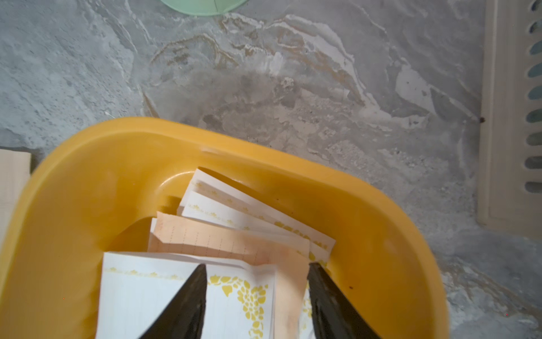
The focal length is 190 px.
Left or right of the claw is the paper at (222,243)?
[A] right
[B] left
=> B
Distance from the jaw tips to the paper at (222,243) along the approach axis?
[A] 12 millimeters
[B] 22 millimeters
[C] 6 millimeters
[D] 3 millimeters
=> B
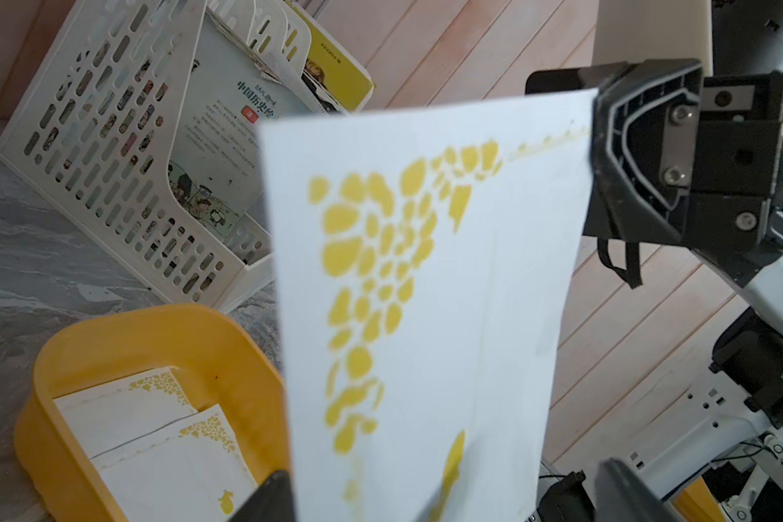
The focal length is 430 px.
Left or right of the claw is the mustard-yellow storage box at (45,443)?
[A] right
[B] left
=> B
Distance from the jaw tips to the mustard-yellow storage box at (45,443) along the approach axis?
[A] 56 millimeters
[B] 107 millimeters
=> B
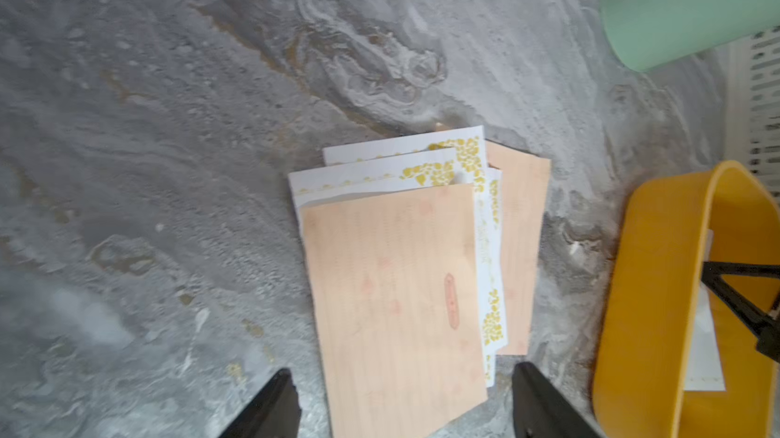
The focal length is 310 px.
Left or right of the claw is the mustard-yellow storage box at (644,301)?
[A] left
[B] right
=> B
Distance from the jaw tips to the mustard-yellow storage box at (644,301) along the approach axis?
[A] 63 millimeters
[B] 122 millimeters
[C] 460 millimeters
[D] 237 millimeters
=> B
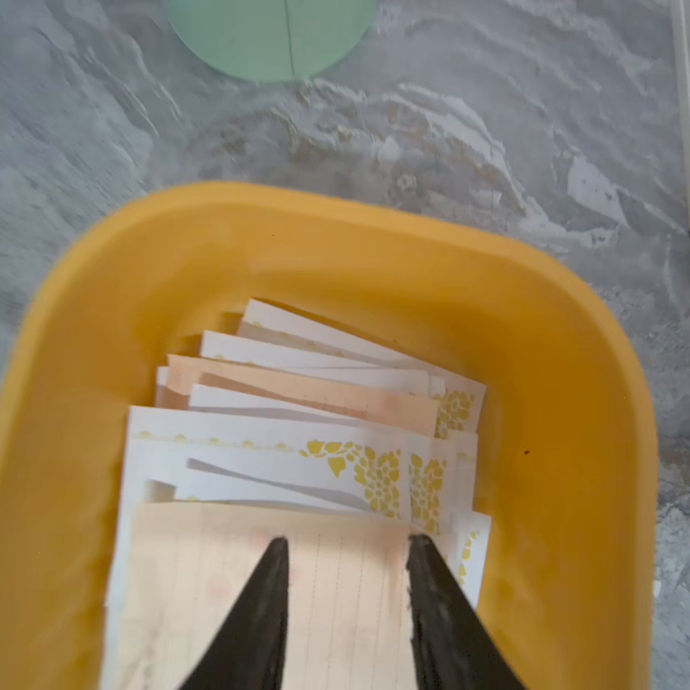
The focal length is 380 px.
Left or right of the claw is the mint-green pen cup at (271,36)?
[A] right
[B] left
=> B
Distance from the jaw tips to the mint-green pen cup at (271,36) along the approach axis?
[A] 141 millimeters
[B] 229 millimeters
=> A
